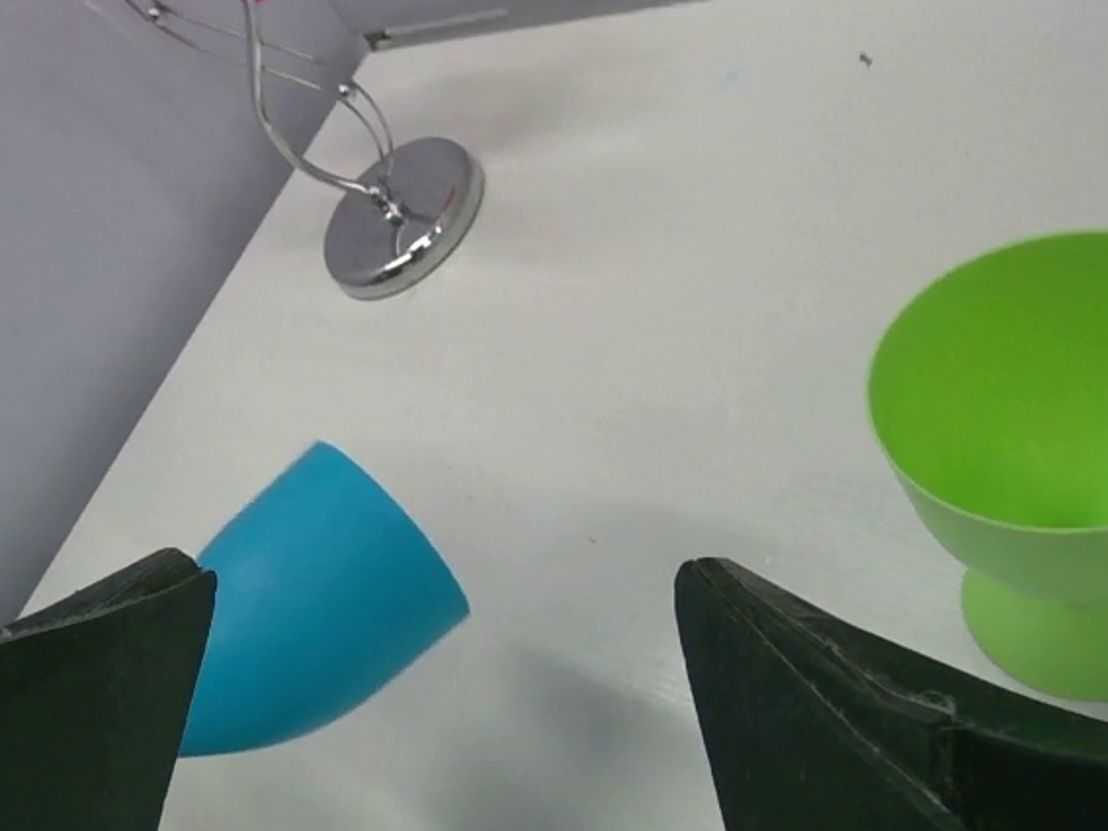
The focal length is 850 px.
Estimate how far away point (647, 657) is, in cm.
39.7
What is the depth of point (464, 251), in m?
0.62
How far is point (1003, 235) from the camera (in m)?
0.39
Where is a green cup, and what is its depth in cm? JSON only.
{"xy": [1079, 372], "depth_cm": 23.2}
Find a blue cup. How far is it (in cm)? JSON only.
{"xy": [337, 597], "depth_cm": 27.0}
